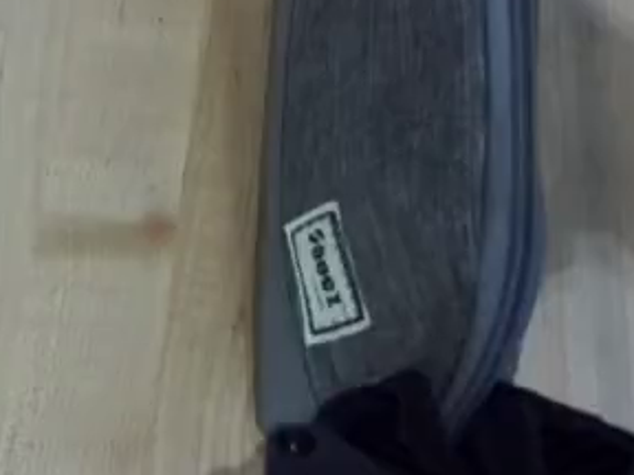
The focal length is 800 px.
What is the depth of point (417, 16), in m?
0.214
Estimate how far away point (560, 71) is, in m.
0.311
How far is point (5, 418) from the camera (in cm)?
24.3
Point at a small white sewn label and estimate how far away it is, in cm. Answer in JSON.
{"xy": [331, 300], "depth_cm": 21.7}
